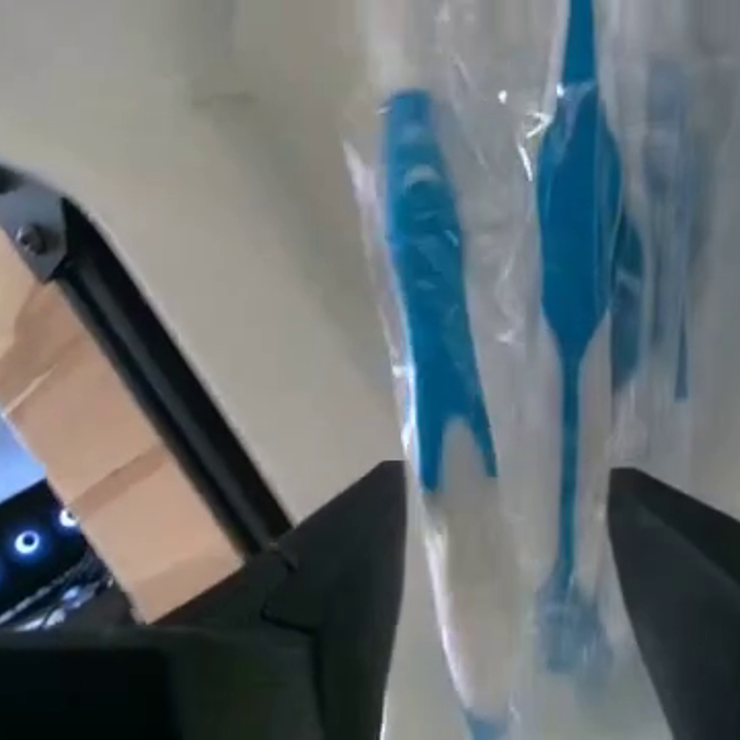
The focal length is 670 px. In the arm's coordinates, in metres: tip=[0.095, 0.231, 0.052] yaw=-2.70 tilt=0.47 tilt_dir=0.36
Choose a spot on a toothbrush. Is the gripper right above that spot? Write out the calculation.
Toothbrush: at (586, 229)
Going straight down, the gripper lands at: (516, 483)
Gap right in the picture ≈ 0.009 m
Gap up in the picture ≈ 0.042 m
Picture right, in the arm's axes = (cos(yaw), sin(yaw)) = (cos(-2.70), sin(-2.70)) = (-0.904, -0.427)
Picture up, in the arm's axes = (-sin(yaw), cos(yaw)) = (0.427, -0.904)
Move = gap right × picture right + gap up × picture up = 0.009 × (-0.904, -0.427) + 0.042 × (0.427, -0.904) = (0.010, -0.042) m
Target = tip + move = (0.095, 0.231) + (0.010, -0.042) = (0.105, 0.189) m
Length of the move = √(0.010² + (-0.042)²) = 0.043 m
Lined up (within 0.02 m)? 0.043 ≥ 0.02, so no
